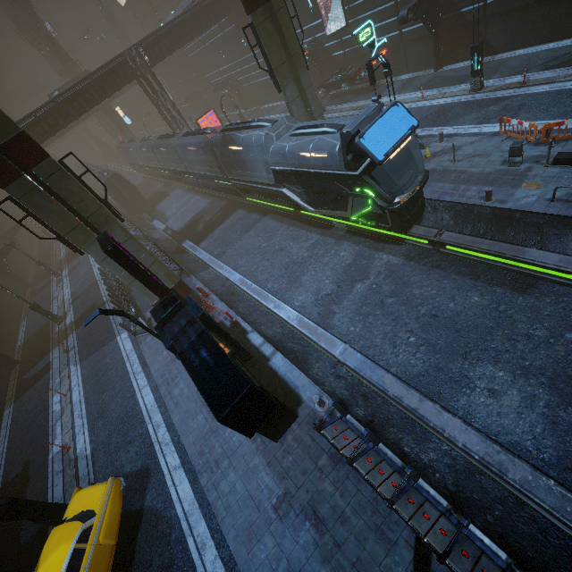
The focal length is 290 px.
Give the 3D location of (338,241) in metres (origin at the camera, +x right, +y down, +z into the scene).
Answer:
(2.97, -2.51, 16.23)

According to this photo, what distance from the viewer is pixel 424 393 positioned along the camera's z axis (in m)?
8.76

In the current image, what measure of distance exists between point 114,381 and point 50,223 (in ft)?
27.8

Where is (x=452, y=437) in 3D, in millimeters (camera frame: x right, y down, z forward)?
(4519, 4107, 7754)

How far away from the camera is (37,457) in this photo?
47.1 feet

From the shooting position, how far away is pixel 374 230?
15164mm

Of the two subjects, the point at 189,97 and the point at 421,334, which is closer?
the point at 421,334

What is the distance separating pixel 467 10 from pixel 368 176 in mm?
18058

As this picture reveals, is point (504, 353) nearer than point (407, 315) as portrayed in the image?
Yes

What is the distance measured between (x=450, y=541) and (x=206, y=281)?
16.4 m

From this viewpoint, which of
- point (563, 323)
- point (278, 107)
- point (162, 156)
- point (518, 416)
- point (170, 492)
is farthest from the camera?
point (278, 107)

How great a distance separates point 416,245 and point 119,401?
1633cm

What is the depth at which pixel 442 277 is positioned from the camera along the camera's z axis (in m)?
11.8

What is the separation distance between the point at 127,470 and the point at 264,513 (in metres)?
6.53

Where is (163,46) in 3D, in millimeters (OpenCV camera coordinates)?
(-12461, -24333, 29000)

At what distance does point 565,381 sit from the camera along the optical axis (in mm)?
8016

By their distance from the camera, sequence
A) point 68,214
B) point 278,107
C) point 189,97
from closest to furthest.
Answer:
1. point 68,214
2. point 278,107
3. point 189,97

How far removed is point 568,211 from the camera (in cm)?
1000

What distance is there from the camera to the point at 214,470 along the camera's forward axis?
9789mm

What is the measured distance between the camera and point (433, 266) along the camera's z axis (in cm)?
1236

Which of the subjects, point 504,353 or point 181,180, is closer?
point 504,353

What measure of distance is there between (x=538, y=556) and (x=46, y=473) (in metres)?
18.3

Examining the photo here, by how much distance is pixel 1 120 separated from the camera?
10.6 metres
